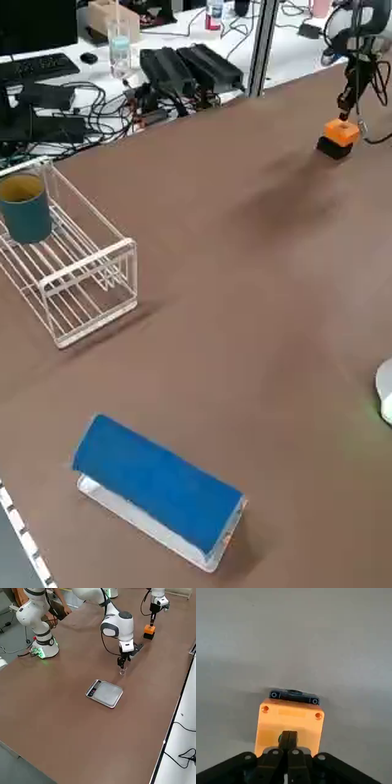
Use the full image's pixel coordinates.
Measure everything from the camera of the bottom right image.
Q: distance camera the orange button box located at 290,724
Give it in meters.
A: 0.170 metres, roughly.
Q: What's the z-distance of the black block located at 293,696 from the camera, in meters?
A: The black block located at 293,696 sits about 0.217 metres away.
Q: Q: distance between the black block located at 293,696 and the orange button box located at 290,724, in meters?
A: Estimated: 0.054 metres.
Q: Distance of the spot at 390,714 from the lens, in meters?
A: I'd estimate 0.253 metres.
Q: Depth estimate for the spot at 230,756, please. Give it in meters.
A: I'd say 0.252 metres.
Q: How far is the spot at 361,768 from me, looking through this camera, in meters?
A: I'd estimate 0.259 metres.
Q: More than 0.1 metres between the camera and the spot at 337,678?
A: Yes.
